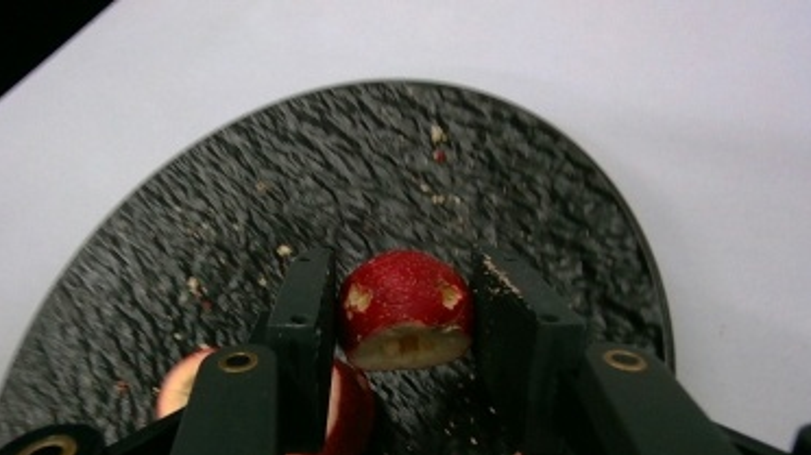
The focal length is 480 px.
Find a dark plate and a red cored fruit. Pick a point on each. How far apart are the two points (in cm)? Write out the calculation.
Dark plate: at (321, 173), depth ~ 18.3 cm
Red cored fruit: at (406, 303), depth ~ 8.9 cm
Offset in the image plane ~ 4.9 cm
Depth offset = 18.3 - 8.9 = 9.4 cm
Straight-line distance = sqrt(offset in the image plane**2 + depth offset**2) = sqrt(4.9**2 + 9.4**2) = 10.6 cm
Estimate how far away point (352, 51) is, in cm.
25.2
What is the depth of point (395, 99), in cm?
18.0
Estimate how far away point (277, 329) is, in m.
0.07
